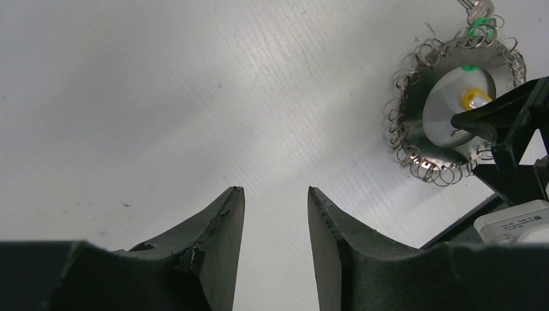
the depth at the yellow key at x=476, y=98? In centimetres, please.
29.2
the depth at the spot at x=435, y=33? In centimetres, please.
26.0
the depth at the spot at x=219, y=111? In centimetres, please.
24.2
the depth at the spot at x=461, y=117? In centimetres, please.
27.8
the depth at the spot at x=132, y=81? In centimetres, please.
22.0
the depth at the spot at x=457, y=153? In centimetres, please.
31.4
